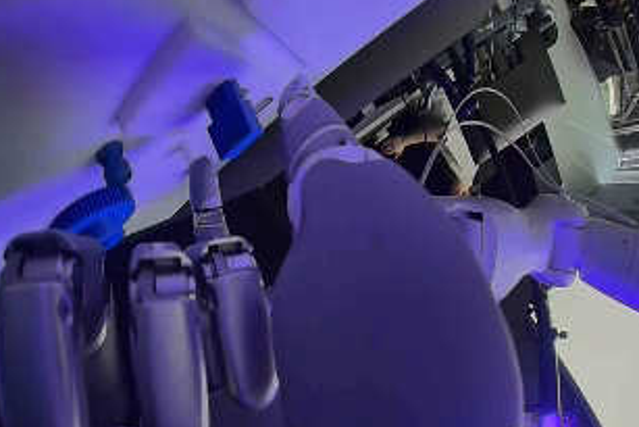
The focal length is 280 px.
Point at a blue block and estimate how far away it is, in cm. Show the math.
Position in the image: (236, 123)
Edges: (208, 130), (251, 109)
Size in pixels = √((251 − 208)² + (130 − 109)²) = 48 px
Physical size ≈ 2.3 cm
Depth = focal length × physical size / size in pixels = 280 × 2.3 / 48 = 13.4 cm
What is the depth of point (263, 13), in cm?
9.6
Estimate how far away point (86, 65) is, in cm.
7.2
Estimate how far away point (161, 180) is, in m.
0.205
